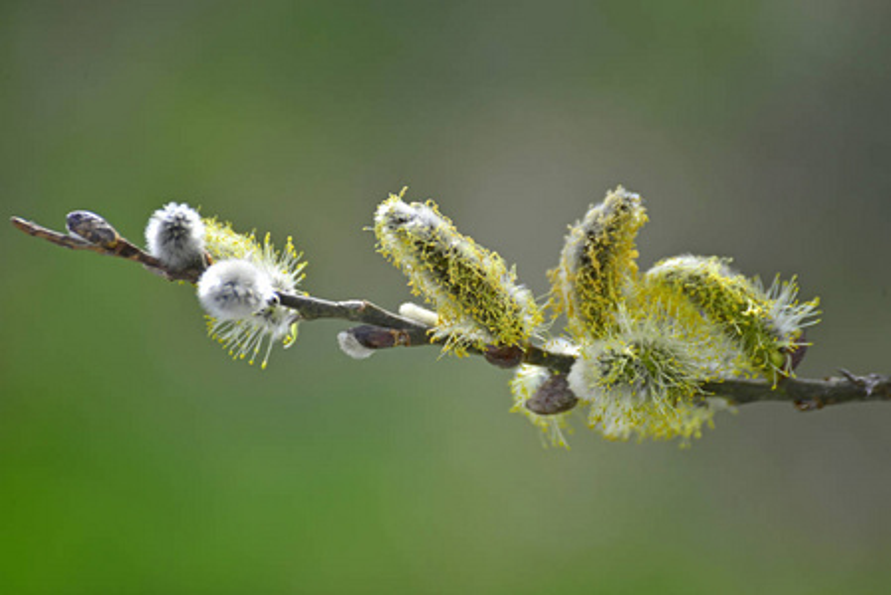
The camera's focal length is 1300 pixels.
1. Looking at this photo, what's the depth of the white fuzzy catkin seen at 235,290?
20.3 cm
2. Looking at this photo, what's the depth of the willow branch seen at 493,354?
22.1 cm
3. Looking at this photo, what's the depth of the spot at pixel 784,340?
23.5 cm
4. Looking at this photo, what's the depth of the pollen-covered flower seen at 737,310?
23.2 cm
